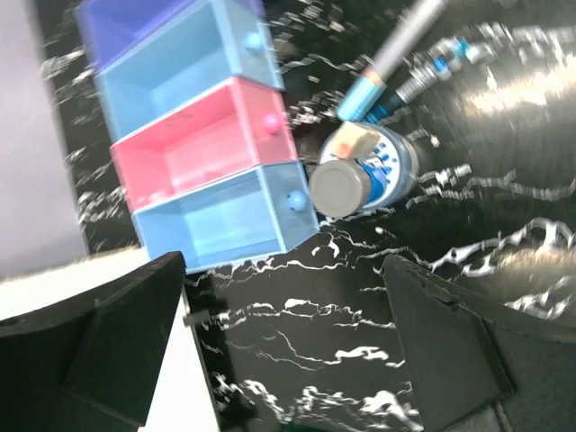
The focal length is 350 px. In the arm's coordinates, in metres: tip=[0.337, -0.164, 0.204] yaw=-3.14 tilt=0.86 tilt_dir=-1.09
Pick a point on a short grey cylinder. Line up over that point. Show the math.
Short grey cylinder: pixel (340, 187)
Where the gripper would land: (388, 218)
Gap right in the picture ≈ 0.003 m
Gap up in the picture ≈ 0.032 m
Picture right, in the arm's axes = (cos(yaw), sin(yaw)) = (cos(-3.14), sin(-3.14)) = (-1.000, -0.002)
Picture up, in the arm's axes = (-sin(yaw), cos(yaw)) = (0.002, -1.000)
Move = gap right · picture right + gap up · picture up = 0.003 · (-1.000, -0.002) + 0.032 · (0.002, -1.000) = (-0.003, -0.032) m
Target = tip + move = (0.337, -0.164) + (-0.003, -0.032) = (0.334, -0.196) m
Distance to move = √((-0.003)² + (-0.032)²) = 0.032 m
Lined up before the move (within 0.02 m)? 0.032 ≥ 0.02, so no
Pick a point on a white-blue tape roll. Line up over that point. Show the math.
White-blue tape roll: pixel (382, 162)
Where the gripper would land: (388, 218)
Gap right in the picture ≈ 0.010 m
Gap up in the picture ≈ 0.048 m
Picture right, in the arm's axes = (cos(yaw), sin(yaw)) = (cos(-3.14), sin(-3.14)) = (-1.000, -0.002)
Picture up, in the arm's axes = (-sin(yaw), cos(yaw)) = (0.002, -1.000)
Move = gap right · picture right + gap up · picture up = 0.010 · (-1.000, -0.002) + 0.048 · (0.002, -1.000) = (-0.010, -0.048) m
Target = tip + move = (0.337, -0.164) + (-0.010, -0.048) = (0.327, -0.212) m
Distance to move = √((-0.010)² + (-0.048)²) = 0.049 m
Lined up before the move (within 0.02 m)? 0.049 ≥ 0.02, so no
